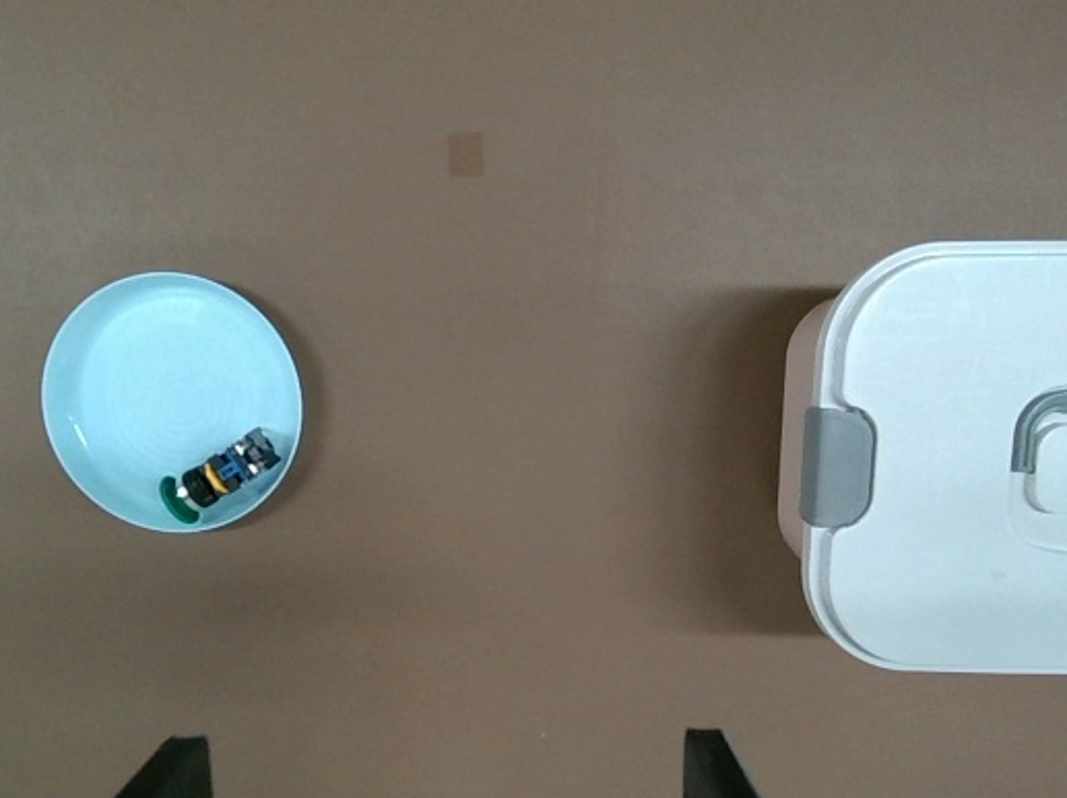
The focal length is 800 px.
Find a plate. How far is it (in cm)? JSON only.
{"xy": [164, 366], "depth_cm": 57.7}
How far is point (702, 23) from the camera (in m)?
0.54
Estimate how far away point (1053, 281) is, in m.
0.42
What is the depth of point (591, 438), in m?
0.58
